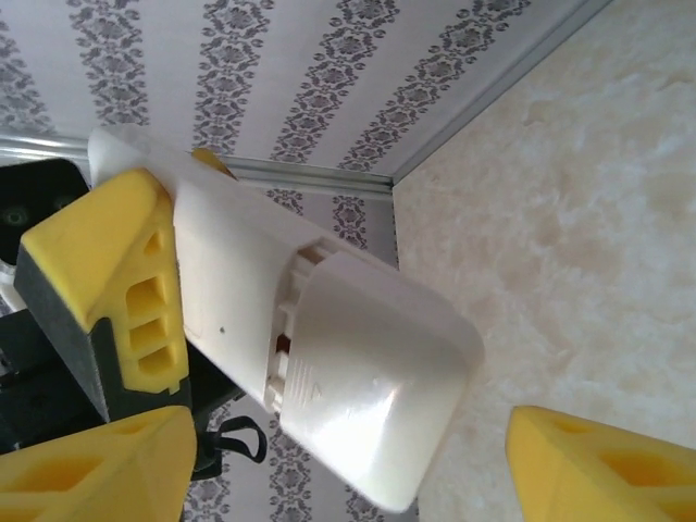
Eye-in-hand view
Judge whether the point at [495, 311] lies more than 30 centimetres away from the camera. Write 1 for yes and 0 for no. 1
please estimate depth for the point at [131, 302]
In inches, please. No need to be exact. 4
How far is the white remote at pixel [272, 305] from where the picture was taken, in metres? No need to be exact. 0.10
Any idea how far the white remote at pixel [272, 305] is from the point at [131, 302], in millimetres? 43
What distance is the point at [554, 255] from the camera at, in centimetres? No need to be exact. 48
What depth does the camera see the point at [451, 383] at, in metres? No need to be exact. 0.08
